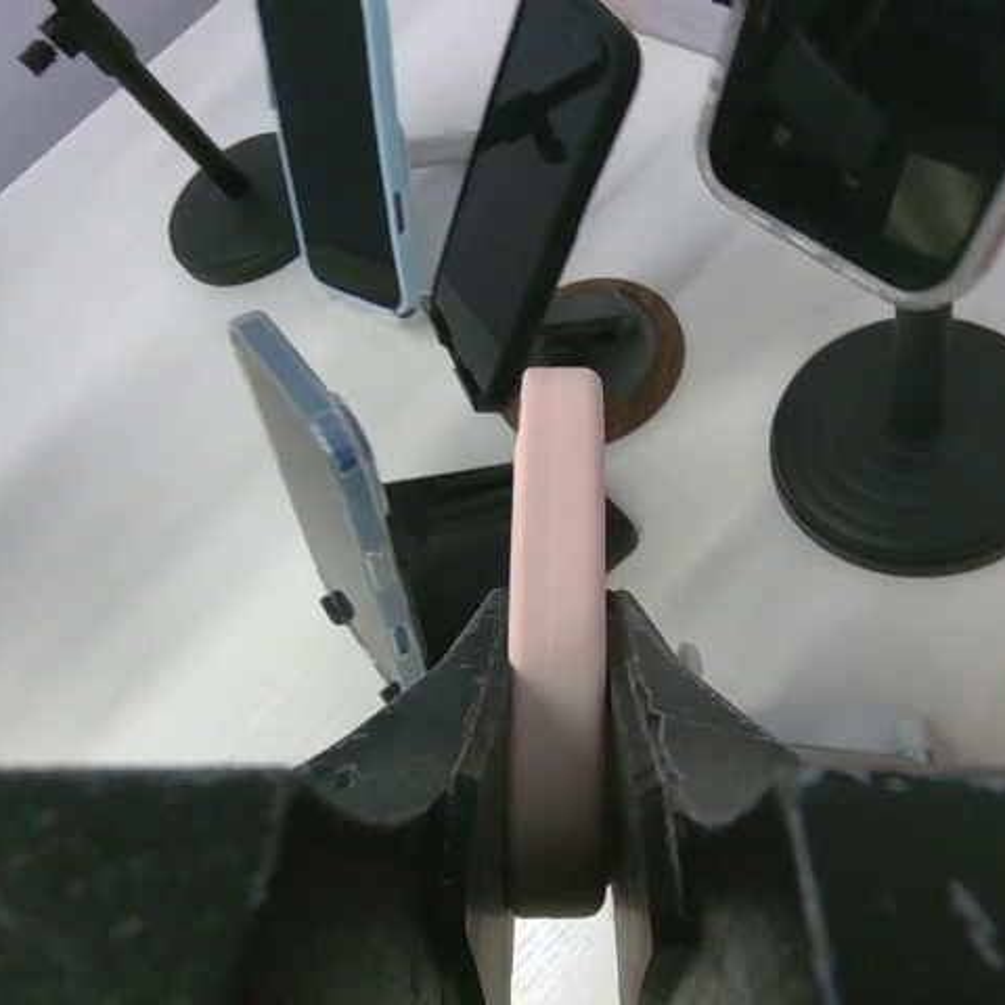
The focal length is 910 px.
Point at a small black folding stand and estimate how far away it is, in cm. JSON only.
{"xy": [235, 241], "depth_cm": 52.4}
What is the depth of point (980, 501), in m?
0.332
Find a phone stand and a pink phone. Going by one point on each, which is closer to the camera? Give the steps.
Phone stand: at (920, 438), depth ≈ 34.6 cm
Pink phone: at (555, 511), depth ≈ 11.8 cm
Comparison: 11.8 < 34.6
Answer: pink phone
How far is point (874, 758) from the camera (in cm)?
29.6
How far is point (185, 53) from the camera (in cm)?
66.9
